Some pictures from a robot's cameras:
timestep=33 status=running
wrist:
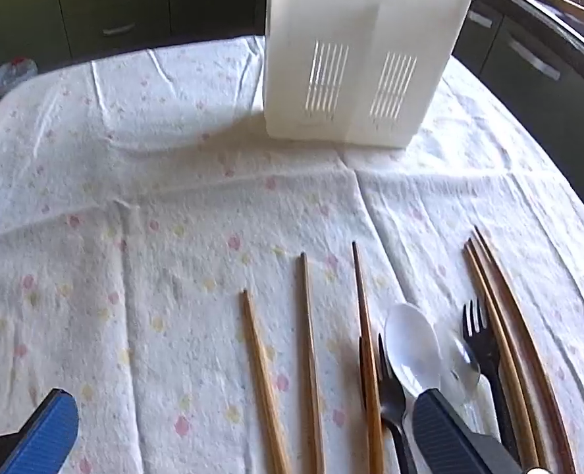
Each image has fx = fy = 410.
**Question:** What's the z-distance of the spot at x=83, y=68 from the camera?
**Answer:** The depth at the spot at x=83, y=68 is 15.5 inches.

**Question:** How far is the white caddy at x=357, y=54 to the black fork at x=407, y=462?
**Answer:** The direct distance between the white caddy at x=357, y=54 and the black fork at x=407, y=462 works out to 10.5 inches.

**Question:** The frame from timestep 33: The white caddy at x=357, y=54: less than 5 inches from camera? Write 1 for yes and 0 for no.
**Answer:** 0

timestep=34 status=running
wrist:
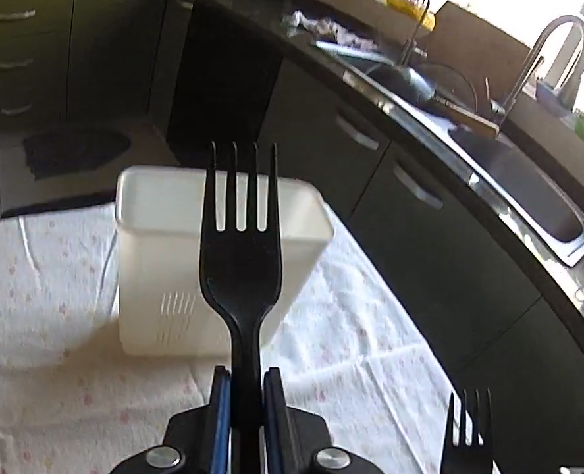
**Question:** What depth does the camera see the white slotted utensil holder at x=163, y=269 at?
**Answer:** As far as I can tell, the white slotted utensil holder at x=163, y=269 is 9.8 inches from the camera.

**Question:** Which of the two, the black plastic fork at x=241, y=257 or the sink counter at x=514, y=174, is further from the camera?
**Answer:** Of the pair the black plastic fork at x=241, y=257 and the sink counter at x=514, y=174, the one farther out is the sink counter.

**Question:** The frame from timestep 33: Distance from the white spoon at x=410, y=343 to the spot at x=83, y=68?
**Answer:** A straight line from the spot at x=83, y=68 to the white spoon at x=410, y=343 would be 17.1 inches long.

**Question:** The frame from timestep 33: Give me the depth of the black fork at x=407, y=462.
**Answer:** Measured from the camera, the black fork at x=407, y=462 is 7.6 inches away.

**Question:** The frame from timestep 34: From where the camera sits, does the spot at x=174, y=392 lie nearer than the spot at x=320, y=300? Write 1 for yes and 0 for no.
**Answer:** 1

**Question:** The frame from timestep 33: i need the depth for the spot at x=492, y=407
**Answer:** Seen from the camera, the spot at x=492, y=407 lies at a depth of 8.8 inches.

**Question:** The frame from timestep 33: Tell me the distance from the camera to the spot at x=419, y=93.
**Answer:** Relative to the camera, the spot at x=419, y=93 sits at a depth of 12.0 inches.

